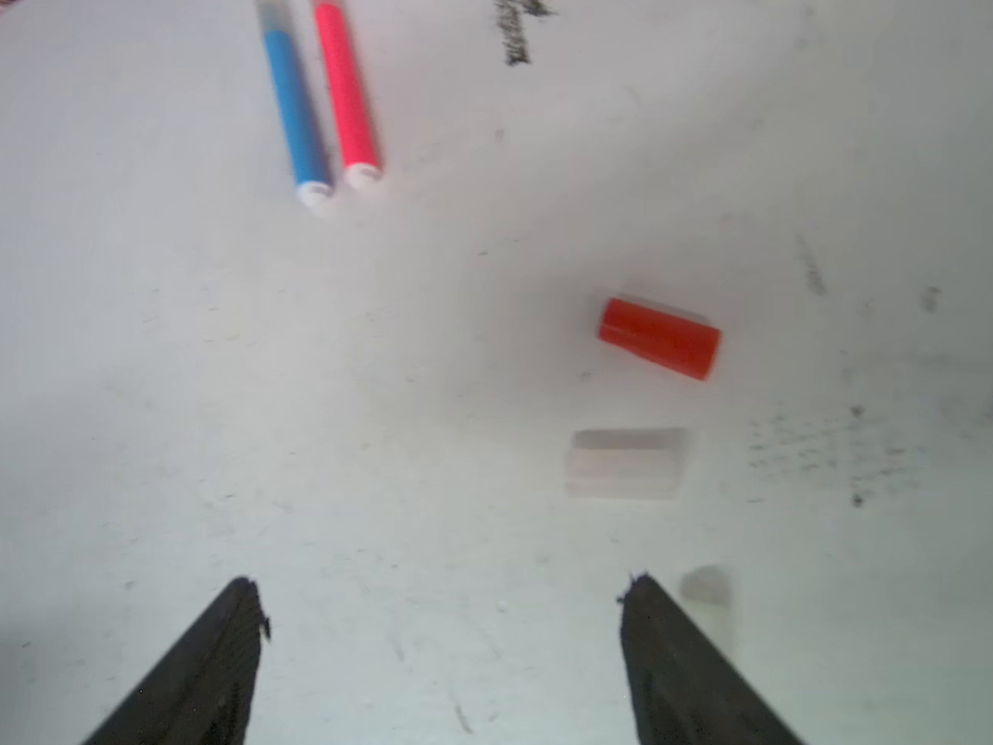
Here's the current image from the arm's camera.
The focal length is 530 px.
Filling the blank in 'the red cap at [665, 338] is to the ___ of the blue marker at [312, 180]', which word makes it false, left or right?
left
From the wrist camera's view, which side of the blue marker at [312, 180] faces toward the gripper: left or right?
right
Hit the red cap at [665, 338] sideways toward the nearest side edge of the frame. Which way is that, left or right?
right
